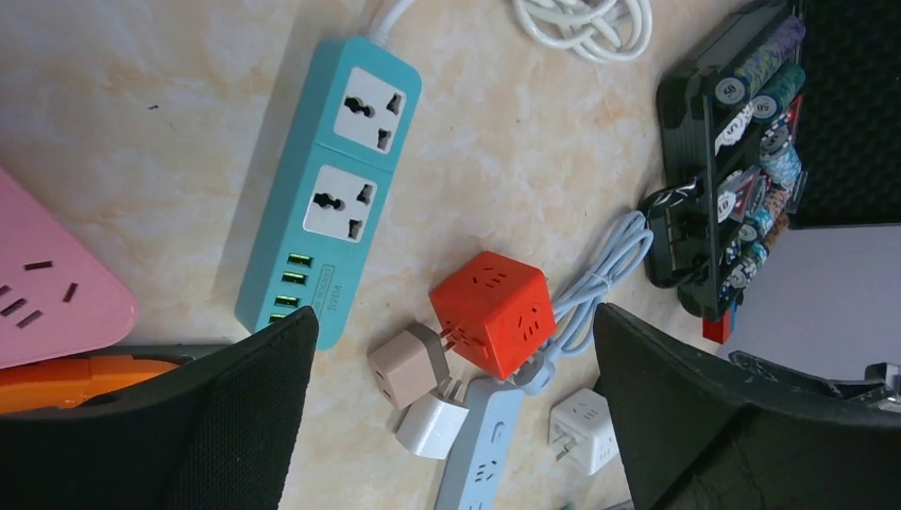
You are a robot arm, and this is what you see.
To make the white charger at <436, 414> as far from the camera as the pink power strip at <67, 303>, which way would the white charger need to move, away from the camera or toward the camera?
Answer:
toward the camera
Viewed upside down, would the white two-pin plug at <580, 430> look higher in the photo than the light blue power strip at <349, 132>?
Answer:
yes
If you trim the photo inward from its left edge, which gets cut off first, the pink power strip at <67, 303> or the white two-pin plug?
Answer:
the pink power strip
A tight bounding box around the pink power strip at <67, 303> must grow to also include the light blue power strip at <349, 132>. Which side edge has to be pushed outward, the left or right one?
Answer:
right
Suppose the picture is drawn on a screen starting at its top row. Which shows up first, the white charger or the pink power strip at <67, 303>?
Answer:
the pink power strip
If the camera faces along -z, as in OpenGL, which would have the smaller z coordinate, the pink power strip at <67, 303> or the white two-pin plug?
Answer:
the white two-pin plug
